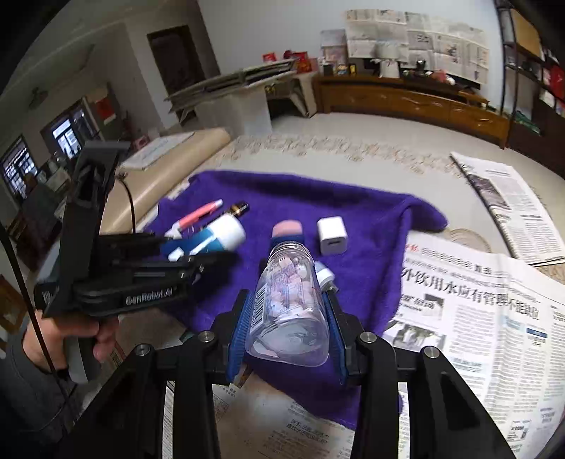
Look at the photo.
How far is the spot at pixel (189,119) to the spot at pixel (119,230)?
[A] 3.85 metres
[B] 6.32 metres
[A]
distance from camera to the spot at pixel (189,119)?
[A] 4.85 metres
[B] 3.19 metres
[B]
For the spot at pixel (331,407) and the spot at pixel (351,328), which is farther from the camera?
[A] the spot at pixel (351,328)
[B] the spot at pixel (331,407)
[B]
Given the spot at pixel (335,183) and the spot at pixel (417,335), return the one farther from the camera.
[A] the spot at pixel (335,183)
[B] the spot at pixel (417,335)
[A]
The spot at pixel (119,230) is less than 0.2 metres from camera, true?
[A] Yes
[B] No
[B]
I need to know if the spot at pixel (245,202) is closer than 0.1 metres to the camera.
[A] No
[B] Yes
[A]
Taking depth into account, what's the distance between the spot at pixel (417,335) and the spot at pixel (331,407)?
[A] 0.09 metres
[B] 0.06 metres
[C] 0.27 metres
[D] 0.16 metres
[A]
